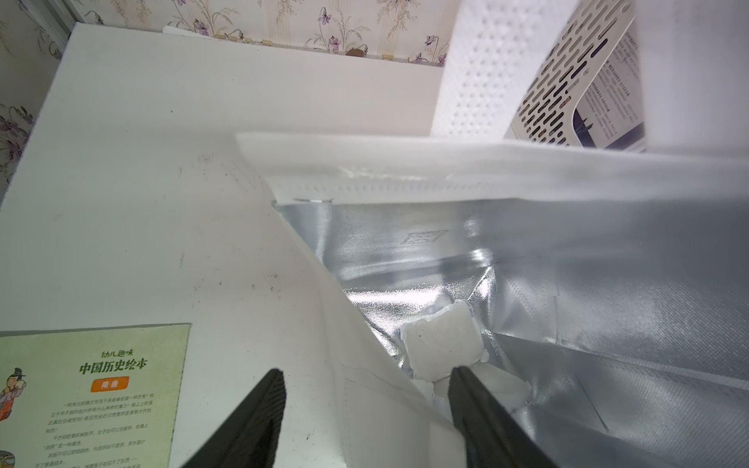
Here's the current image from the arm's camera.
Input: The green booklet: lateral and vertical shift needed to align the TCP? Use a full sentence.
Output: The alignment correction needed for the green booklet in the tool frame is 10.4 inches left and 6.0 inches down.
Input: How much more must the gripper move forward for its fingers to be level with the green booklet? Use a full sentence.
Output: The gripper's remaining advance to be level with the green booklet is 3.7 inches.
